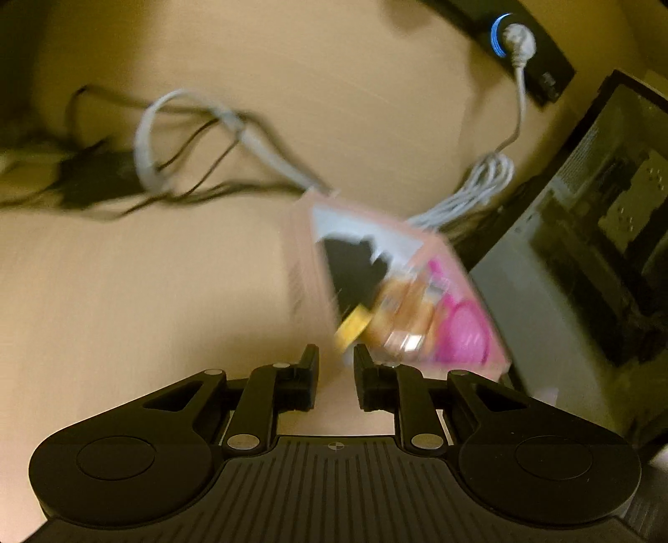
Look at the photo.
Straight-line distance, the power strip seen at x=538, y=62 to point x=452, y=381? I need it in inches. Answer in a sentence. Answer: They're about 16.1 in apart.
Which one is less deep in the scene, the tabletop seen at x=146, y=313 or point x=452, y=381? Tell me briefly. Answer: Point x=452, y=381, it seems.
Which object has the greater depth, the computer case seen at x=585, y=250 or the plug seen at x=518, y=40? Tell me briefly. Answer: Probably the computer case.
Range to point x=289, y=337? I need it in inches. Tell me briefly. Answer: Roughly 10.1 in from the viewpoint.
